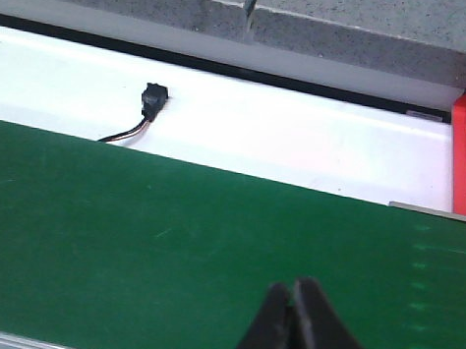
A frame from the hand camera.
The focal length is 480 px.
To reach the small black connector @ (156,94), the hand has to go left.
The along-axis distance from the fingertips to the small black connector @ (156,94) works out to 38.6 centimeters.
